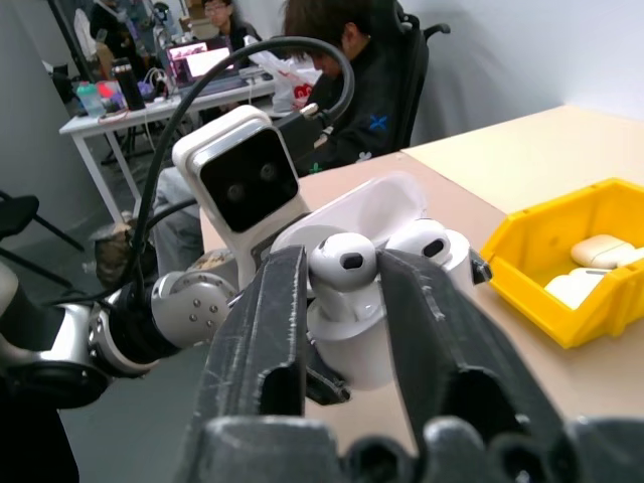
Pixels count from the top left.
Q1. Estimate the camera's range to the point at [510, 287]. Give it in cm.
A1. 34.0 cm from the camera.

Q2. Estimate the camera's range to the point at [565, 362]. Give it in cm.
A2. 30.3 cm from the camera.

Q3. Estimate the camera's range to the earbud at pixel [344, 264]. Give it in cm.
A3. 10.3 cm from the camera.

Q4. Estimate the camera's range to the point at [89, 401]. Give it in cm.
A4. 27.1 cm from the camera.

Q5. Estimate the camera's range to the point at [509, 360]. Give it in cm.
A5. 6.3 cm from the camera.

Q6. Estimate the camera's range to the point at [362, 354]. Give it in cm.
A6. 12.4 cm from the camera.

